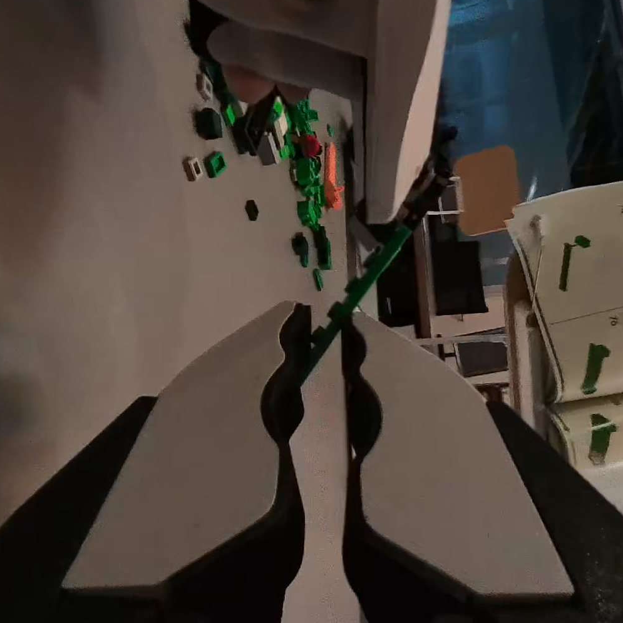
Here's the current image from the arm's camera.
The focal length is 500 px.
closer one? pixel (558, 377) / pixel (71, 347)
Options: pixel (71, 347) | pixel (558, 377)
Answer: pixel (71, 347)
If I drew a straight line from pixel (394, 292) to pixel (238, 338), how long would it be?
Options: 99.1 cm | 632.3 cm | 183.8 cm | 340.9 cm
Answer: 183.8 cm
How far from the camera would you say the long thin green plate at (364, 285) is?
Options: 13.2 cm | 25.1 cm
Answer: 13.2 cm
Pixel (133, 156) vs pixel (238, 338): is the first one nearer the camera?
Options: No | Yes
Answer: No
